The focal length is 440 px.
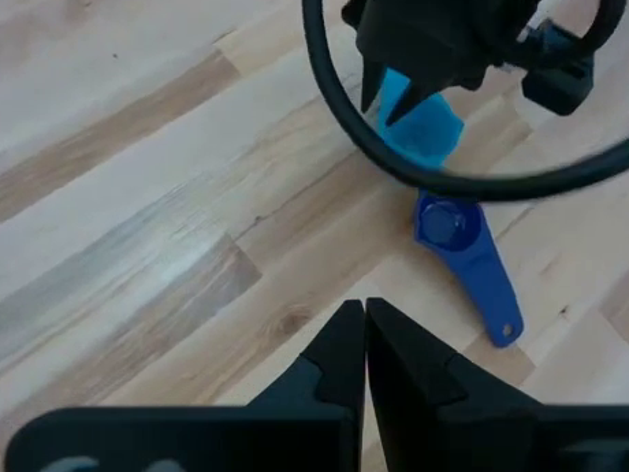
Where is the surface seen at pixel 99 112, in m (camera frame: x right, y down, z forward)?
(-0.151, -0.086, 0.313)

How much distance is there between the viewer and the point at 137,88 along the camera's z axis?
32.5 cm

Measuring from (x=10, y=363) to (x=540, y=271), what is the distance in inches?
14.76

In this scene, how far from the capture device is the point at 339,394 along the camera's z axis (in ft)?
0.199

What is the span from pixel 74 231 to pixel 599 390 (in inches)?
15.54

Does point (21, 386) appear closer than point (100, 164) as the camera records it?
Yes

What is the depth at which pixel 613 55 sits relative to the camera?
0.450 metres

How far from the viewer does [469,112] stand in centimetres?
38.7

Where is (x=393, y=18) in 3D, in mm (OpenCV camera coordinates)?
(34, -93, 189)

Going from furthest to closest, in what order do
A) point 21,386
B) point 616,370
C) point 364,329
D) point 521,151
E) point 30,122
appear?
point 521,151
point 616,370
point 30,122
point 21,386
point 364,329

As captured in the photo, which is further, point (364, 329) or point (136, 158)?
point (136, 158)

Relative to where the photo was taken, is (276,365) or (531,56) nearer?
(531,56)

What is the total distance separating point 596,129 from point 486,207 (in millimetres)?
158

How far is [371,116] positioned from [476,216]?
0.114 m

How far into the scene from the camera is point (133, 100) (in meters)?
0.321

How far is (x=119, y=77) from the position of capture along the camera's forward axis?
1.063ft

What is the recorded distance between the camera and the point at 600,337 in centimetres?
34.6

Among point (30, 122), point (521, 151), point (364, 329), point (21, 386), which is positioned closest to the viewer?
point (364, 329)

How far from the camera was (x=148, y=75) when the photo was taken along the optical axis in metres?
0.330

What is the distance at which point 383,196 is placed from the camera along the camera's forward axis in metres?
0.343

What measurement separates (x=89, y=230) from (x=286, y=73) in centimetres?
18.9

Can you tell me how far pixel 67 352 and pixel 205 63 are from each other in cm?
22.6

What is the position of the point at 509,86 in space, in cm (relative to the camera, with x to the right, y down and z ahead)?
(18.1, -13.8, 40.6)
